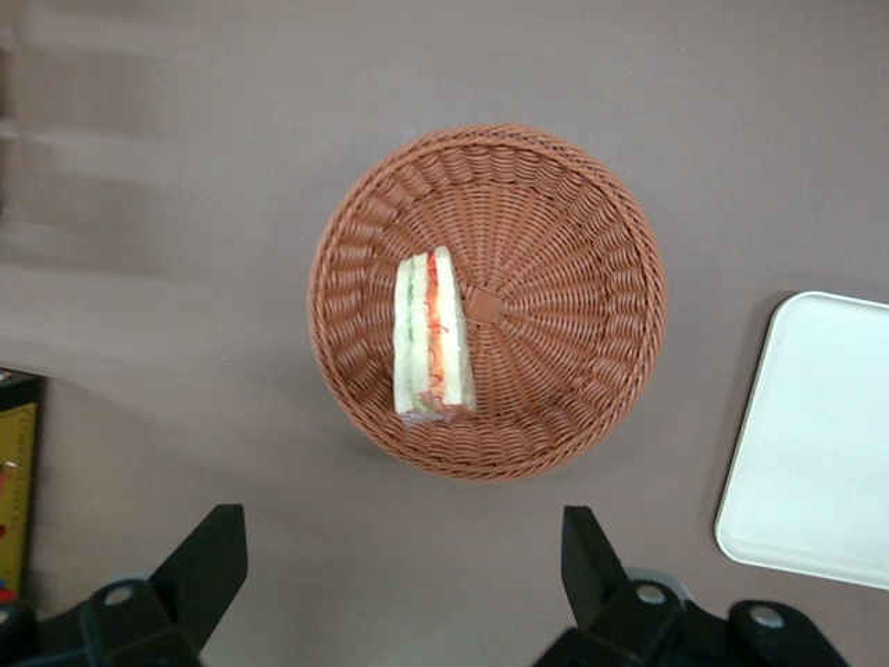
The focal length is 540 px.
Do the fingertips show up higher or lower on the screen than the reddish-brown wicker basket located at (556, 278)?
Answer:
lower
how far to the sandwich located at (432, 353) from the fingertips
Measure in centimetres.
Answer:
23.8
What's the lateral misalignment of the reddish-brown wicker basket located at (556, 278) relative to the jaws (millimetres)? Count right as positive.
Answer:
109
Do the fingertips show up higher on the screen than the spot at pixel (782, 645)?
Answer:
yes
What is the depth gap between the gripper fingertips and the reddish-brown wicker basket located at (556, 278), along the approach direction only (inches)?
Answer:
12.7
